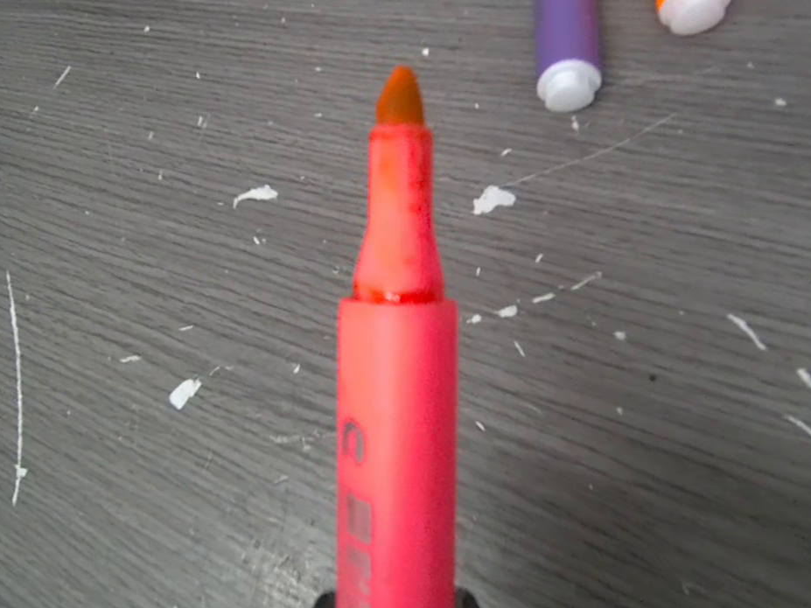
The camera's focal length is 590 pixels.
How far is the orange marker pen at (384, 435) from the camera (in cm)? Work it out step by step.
True size ≈ 1.4 cm
Edges: (337, 435), (455, 436)
Apparent size = √((455 - 337)² + (436 - 435)²) = 118 px
Distance = focal length × true size / apparent size = 590 × 1.4 / 118 = 7.0 cm
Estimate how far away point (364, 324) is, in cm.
6.8
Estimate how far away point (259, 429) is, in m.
0.165
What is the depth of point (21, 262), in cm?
21.7
